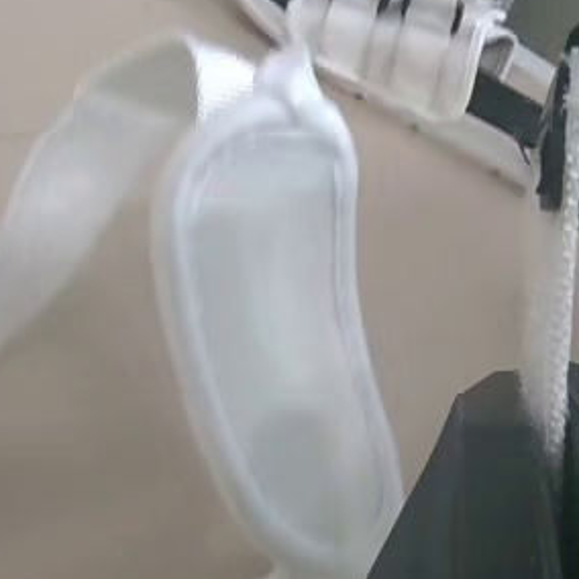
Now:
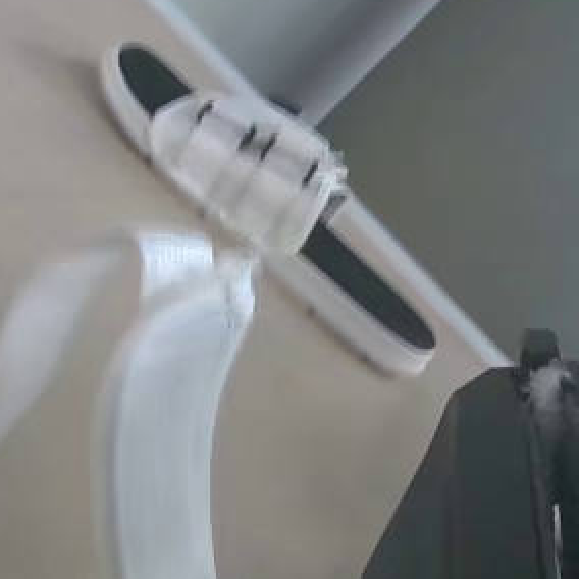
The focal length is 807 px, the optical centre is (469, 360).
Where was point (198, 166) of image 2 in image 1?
[343, 46]
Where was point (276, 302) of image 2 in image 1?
[452, 168]
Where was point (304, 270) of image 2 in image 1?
[481, 130]
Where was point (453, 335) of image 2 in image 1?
out of view
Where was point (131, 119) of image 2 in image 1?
[267, 17]
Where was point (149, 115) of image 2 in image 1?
[282, 7]
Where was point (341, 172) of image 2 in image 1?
[498, 15]
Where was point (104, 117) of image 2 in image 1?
[245, 25]
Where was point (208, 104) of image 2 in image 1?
out of view
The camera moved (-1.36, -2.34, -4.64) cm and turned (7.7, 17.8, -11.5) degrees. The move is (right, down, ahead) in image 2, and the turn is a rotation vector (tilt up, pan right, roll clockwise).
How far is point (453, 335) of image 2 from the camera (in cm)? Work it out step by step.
In image 1: out of view, so can't triangulate
Depth by eye ≈ 73.1 cm
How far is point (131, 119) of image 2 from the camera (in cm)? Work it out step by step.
In image 1: (267, 17)
Lens distortion: small
Without the rotation = (267, 17) rotated by (-7.7, -17.8, 11.5) degrees = (61, 45)
Parallax in y = 45 - 119 = -74 px
Pixels from centre = 45 - 360 = -315 px
Depth = (focal length * move down - pixels from centre * move ahead) / parallax = (807 * (-2.34) - (-315) * (-4.64)) / (-74) = (-1888.38 - 1461.6) / (-74) = -3349.98 / (-74) = 45.3 cm
